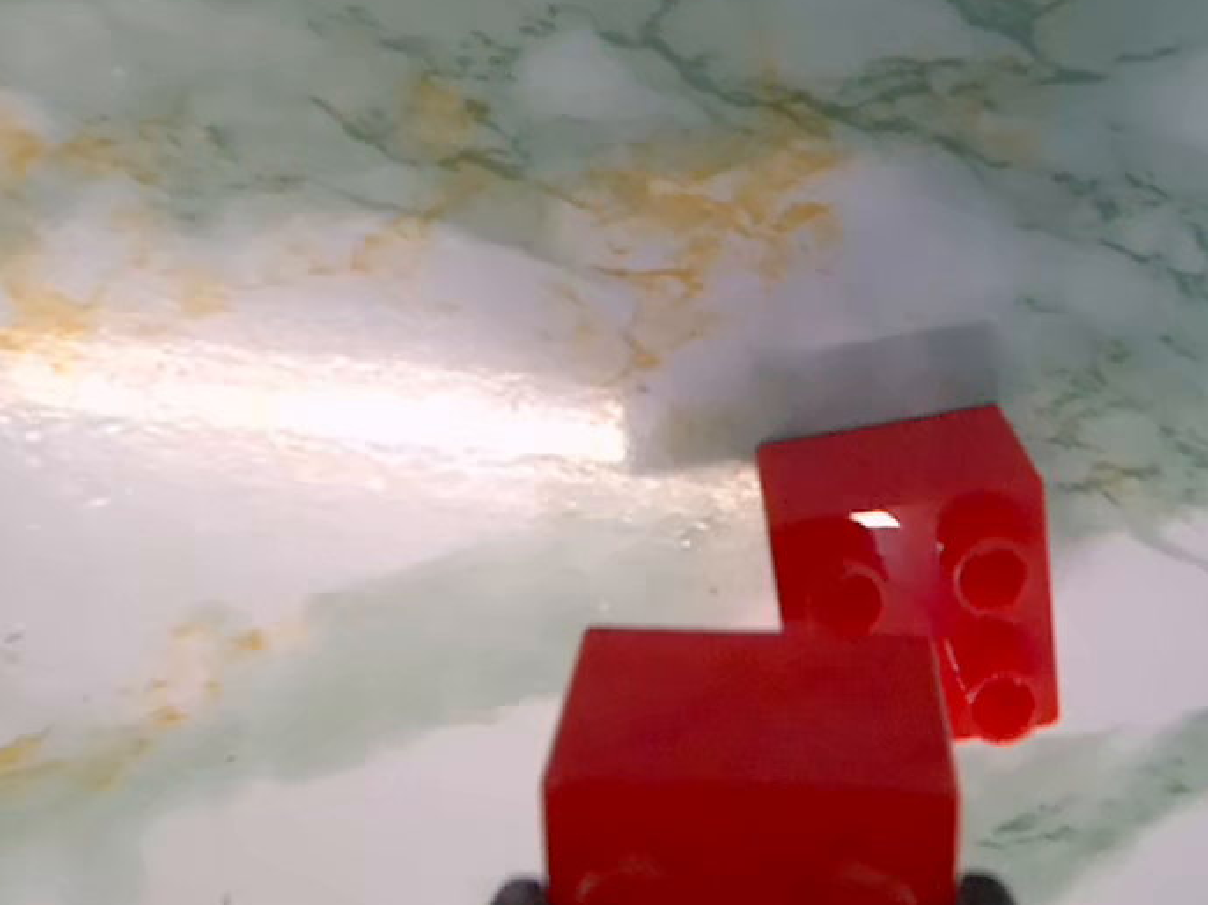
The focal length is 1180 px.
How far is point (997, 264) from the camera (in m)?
0.145
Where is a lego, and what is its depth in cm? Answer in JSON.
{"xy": [745, 786], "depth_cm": 8.5}
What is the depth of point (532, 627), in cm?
15.5
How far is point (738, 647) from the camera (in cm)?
10.0
